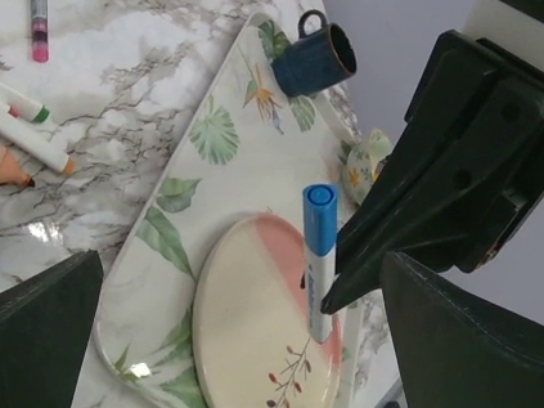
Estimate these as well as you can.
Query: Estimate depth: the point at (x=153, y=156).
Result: It's about 400 millimeters away.
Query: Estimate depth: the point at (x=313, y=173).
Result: It's about 600 millimeters away.
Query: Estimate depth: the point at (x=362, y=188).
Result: It's about 633 millimeters away.
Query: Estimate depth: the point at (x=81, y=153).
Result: It's about 344 millimeters away.
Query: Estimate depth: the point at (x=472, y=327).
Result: It's about 91 millimeters away.
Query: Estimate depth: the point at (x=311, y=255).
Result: It's about 196 millimeters away.
